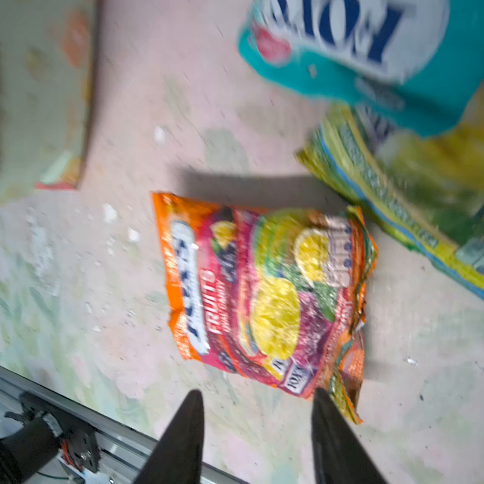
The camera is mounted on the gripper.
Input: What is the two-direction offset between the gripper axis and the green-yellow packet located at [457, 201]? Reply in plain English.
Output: Move 84 mm to the right and 47 mm up.
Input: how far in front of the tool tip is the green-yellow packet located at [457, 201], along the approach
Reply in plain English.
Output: About 49 mm, forward only.
